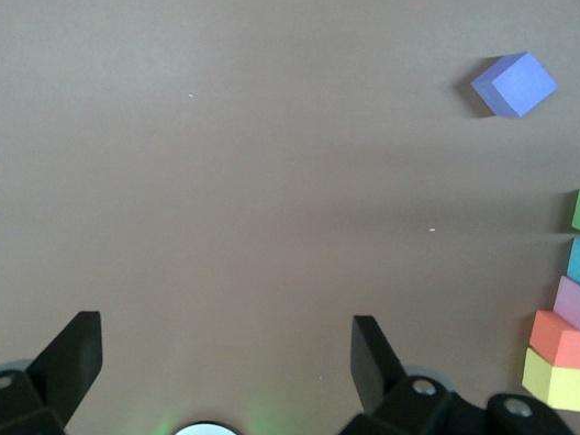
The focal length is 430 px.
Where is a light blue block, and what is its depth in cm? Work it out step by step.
Position in the image: (517, 82)
Endpoints: (495, 62), (533, 108)
Span in pixels = sqrt((533 - 495)^2 + (108 - 62)^2) = 60 px
Actual span: about 8.0 cm
Distance from the camera = focal length * actual span / span in pixels = 430 * 8.0 / 60 = 57.3 cm
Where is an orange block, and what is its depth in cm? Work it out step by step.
Position in the image: (564, 346)
Endpoints: (554, 364), (573, 326)
Span in pixels = sqrt((573 - 554)^2 + (364 - 326)^2) = 42 px
Actual span: about 6.3 cm
Distance from the camera = focal length * actual span / span in pixels = 430 * 6.3 / 42 = 64.5 cm
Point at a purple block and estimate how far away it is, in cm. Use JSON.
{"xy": [578, 305], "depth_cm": 62.3}
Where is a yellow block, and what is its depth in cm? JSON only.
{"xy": [564, 388], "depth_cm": 63.0}
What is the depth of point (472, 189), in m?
0.631
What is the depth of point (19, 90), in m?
0.617
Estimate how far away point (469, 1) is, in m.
0.582
